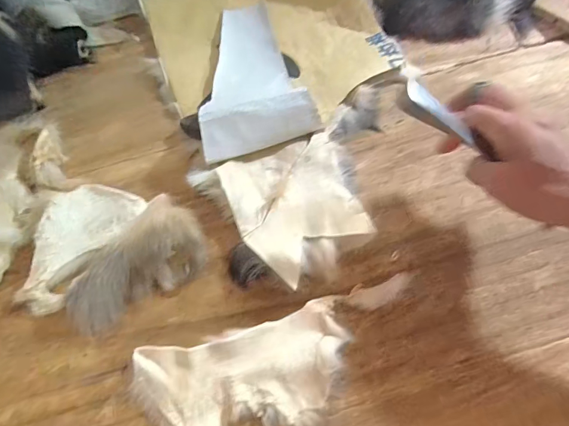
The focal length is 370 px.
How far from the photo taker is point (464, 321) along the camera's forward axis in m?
0.304

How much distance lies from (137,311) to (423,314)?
0.811 ft

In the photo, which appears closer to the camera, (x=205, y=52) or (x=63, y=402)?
(x=63, y=402)

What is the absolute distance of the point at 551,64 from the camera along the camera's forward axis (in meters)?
0.433

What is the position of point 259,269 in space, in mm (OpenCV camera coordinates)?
(-22, 49, 312)

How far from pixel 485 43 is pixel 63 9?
557mm

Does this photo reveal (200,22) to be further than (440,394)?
Yes

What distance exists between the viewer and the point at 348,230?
12.82 inches

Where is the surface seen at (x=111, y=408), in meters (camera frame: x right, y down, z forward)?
(-0.137, 0.155, 0.290)

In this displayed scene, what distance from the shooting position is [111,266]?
32.9cm

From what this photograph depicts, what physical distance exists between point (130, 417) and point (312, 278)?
7.11 inches

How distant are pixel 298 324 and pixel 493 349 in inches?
6.18

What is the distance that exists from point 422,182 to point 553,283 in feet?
0.457

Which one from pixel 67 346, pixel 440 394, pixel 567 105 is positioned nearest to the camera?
pixel 440 394

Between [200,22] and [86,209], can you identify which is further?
[200,22]

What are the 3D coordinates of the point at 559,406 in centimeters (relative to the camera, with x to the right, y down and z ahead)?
(20.3, 14.3, 27.1)

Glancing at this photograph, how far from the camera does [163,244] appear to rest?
314mm

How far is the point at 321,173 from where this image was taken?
1.191ft

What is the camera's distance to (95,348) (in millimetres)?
314

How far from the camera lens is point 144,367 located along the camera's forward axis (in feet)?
0.959

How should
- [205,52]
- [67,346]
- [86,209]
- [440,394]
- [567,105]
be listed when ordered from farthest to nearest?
[205,52], [567,105], [86,209], [67,346], [440,394]

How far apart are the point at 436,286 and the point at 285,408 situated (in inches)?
6.38

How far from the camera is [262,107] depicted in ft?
1.199
